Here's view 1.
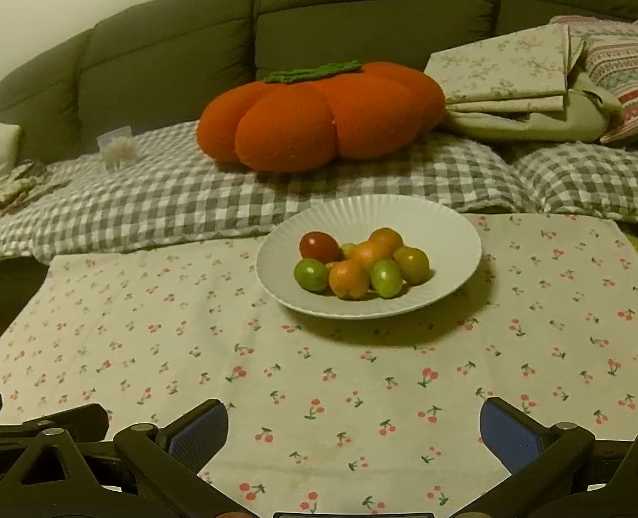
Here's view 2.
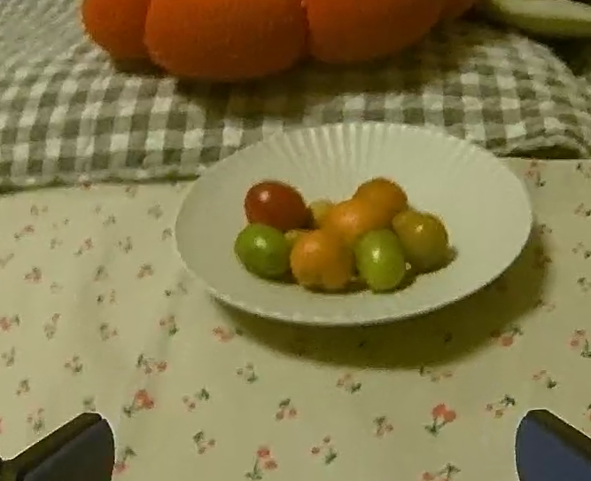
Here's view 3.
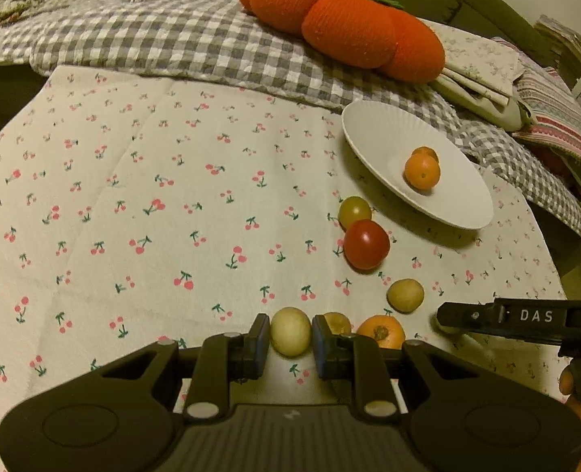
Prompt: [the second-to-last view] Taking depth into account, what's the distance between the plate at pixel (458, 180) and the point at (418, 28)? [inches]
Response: 5.5 inches or so.

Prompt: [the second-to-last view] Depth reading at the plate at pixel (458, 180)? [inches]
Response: Depth: 16.8 inches.

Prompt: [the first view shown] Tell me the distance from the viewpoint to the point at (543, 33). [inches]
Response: Estimated at 22.3 inches.

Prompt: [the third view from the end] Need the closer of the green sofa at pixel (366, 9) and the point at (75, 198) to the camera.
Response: The point at (75, 198), it seems.

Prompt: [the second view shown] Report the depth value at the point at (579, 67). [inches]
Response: Close to 25.2 inches.

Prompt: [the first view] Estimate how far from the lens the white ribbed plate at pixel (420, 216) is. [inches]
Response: Somewhere near 17.0 inches.

